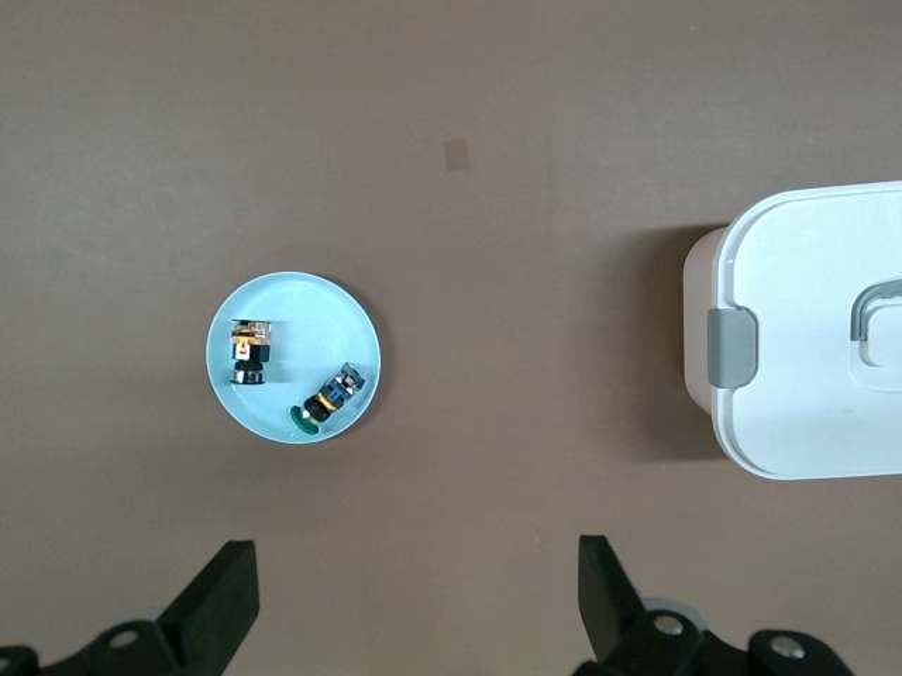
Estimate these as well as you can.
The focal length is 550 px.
Q1. the light blue plate broader than 300 mm
(Y/N)
A1. N

Q2. Does the green cap or the white box sit farther from the camera?
A2. The green cap

Q3. Please give distance of the orange switch near (x=251, y=351) from the green cap near (x=330, y=396).
A3. About 92 mm

